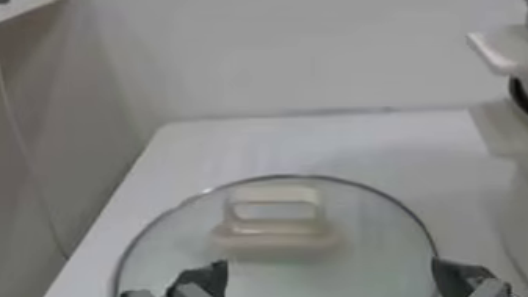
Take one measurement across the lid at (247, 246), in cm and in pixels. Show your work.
Physical size ≈ 28.2 cm
Opposite edges: (130, 246), (433, 246)
Apparent size = 433 − 130 = 303 px
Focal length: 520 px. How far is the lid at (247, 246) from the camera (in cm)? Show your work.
Distance from the camera = focal length × physical size ÷ apparent size = 520 × 28.2 ÷ 303 = 48.4 cm
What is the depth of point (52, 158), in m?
0.83
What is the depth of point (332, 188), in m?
0.57
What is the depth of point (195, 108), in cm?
77.8
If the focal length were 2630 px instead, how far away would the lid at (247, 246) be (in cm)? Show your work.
Distance from the camera = focal length × physical size ÷ apparent size = 2630 × 28.2 ÷ 303 = 244.8 cm
